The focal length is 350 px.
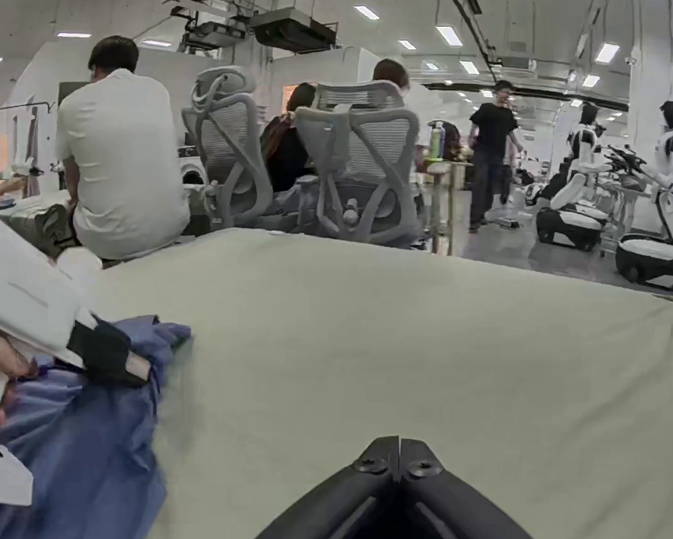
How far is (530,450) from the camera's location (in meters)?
0.302

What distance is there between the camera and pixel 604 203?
3.243m

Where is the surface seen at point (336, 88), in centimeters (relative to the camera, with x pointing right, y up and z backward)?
(-2.3, 66.6, -120.7)

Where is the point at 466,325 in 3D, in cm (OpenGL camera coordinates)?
(22.6, -9.8, -58.6)

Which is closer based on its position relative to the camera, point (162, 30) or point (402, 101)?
point (402, 101)

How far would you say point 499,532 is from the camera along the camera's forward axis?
0.176 ft

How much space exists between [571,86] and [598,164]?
15.418 ft

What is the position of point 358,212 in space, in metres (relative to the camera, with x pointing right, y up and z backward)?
(0.088, 0.237, -1.466)

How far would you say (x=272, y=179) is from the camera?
173.8 cm

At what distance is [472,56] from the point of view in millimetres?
6470

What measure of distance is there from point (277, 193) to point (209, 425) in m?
1.505

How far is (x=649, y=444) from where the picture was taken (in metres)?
0.264

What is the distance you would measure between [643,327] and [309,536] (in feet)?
2.592

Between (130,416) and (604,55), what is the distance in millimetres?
7827

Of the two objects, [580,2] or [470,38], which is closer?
[580,2]

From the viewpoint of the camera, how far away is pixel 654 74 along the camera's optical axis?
3.275 meters

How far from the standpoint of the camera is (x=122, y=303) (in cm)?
69.0

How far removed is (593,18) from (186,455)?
8.036m

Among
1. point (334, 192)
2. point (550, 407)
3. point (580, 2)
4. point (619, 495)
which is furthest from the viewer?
point (580, 2)

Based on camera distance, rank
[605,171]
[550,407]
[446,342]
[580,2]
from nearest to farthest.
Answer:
[550,407] < [446,342] < [605,171] < [580,2]

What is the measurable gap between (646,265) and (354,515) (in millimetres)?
3021

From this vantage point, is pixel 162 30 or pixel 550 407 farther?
pixel 162 30

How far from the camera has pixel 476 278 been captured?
81.2 cm
